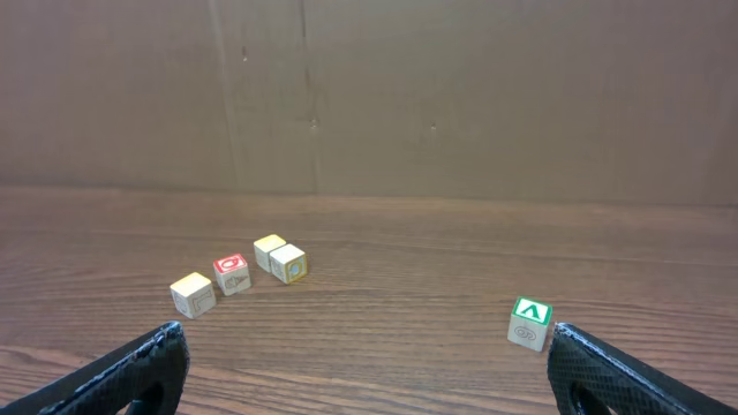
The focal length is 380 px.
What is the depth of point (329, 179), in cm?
64.4
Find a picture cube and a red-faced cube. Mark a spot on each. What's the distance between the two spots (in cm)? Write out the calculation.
Picture cube: at (288, 258), depth ~ 41.9 cm
Red-faced cube: at (232, 266), depth ~ 40.7 cm
Difference in the image plane ~ 6.0 cm
Depth difference = 41.9 - 40.7 = 1.2 cm
Distance = sqrt(difference in the image plane**2 + depth difference**2) = sqrt(6.0**2 + 1.2**2) = 6.1 cm
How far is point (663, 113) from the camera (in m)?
0.53
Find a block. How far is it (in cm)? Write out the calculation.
Position in the image: (532, 312)
Edge pixels: (523, 345), (535, 301)
Size in the image = sqrt((535 - 523)**2 + (345 - 301)**2) = 46 px
Physical size ~ 4.0 cm
Distance from the camera = focal length * physical size / size in the image = 380 * 4.0 / 46 = 33.0 cm
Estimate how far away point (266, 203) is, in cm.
62.6
